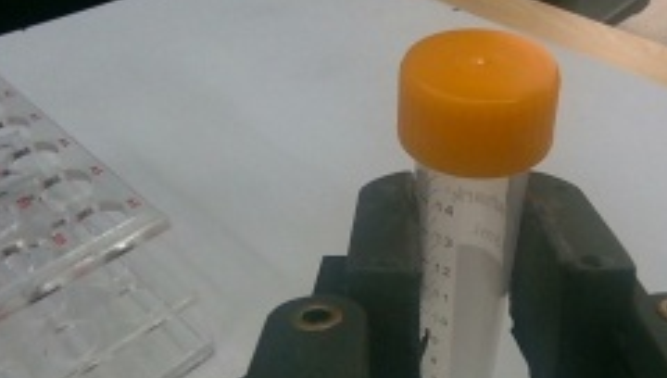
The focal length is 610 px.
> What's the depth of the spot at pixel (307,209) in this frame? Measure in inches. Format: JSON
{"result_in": 12.0}
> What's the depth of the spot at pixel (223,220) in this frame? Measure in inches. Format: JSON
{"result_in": 11.9}
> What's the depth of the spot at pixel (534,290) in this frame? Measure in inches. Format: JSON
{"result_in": 3.2}
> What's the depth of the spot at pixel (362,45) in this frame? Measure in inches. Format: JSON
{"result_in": 17.2}
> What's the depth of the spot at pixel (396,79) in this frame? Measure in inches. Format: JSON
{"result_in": 15.7}
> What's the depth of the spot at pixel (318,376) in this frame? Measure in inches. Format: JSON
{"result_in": 2.4}
